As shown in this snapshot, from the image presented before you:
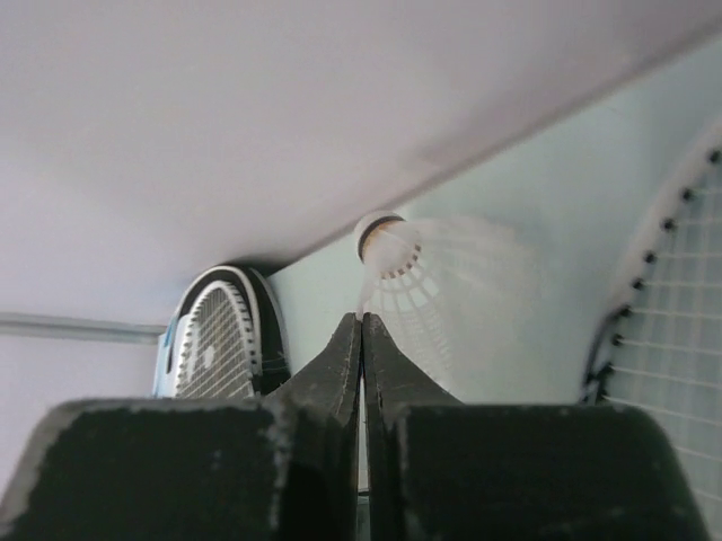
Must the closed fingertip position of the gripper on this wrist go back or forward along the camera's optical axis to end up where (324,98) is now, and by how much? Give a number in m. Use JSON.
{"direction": "forward", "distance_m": 0.031}

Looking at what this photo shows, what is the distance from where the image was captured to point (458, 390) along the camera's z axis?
19.0cm

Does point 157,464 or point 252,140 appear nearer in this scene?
point 157,464

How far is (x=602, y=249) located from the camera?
149 millimetres

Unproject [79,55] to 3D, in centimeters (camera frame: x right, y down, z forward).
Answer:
(-10.3, -7.8, 15.7)

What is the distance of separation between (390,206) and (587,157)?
0.127m

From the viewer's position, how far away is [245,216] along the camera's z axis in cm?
30.1

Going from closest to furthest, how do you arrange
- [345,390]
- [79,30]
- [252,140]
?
[345,390], [79,30], [252,140]

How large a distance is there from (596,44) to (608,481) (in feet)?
0.547

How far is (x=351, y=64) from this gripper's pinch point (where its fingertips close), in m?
0.095

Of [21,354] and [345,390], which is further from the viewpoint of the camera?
[21,354]

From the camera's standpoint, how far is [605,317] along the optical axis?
138 mm

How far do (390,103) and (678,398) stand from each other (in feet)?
0.472

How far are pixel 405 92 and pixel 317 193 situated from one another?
0.102 m

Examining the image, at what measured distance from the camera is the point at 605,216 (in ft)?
0.493

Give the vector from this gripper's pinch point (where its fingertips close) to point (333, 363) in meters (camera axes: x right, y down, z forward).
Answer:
(-0.006, 0.003, -0.052)

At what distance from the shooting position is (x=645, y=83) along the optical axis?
0.147 m

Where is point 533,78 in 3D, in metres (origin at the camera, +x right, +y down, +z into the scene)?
(0.064, -0.075, 0.169)

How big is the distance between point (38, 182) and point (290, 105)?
17.1 centimetres

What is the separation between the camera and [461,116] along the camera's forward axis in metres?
0.192

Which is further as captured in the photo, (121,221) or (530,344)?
(121,221)

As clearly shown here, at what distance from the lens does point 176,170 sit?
23.7cm

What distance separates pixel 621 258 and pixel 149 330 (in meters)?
0.775

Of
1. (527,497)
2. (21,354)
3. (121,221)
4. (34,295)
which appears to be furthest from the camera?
(21,354)

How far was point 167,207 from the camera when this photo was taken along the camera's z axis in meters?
0.286

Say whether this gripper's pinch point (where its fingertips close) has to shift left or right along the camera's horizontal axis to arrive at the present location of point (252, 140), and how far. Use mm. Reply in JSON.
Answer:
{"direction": "left", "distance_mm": 53}

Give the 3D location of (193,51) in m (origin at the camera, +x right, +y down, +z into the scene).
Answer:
(-0.061, -0.079, 0.155)
